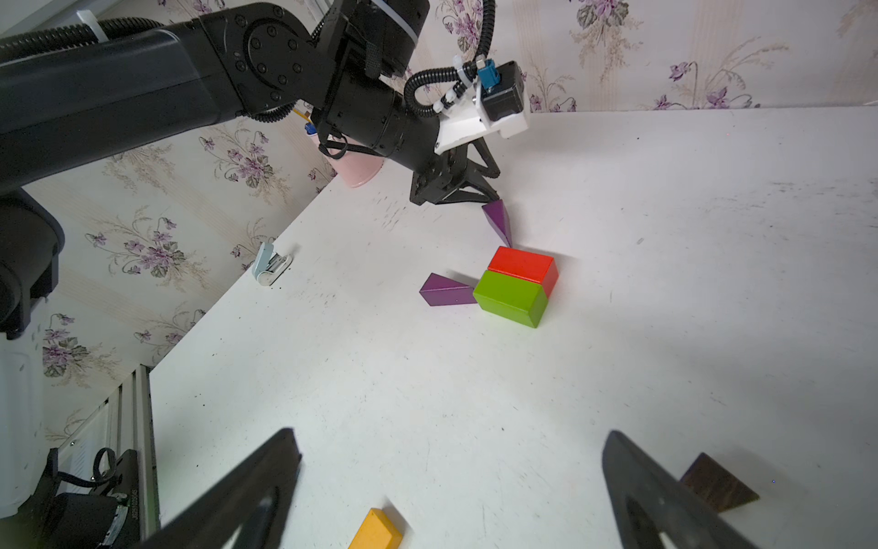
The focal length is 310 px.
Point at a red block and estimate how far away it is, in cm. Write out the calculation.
Pixel: (535, 267)
Endpoints: (496, 252), (556, 280)
Size in pixels = √((556 - 496)² + (280 - 252)²) = 66 px
Actual size ≈ 6.3 cm
Depth = focal length · actual size / size in pixels = 310 · 6.3 / 66 = 29.6 cm
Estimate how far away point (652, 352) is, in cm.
23.5
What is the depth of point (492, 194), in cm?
36.8
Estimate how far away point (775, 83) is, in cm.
33.0
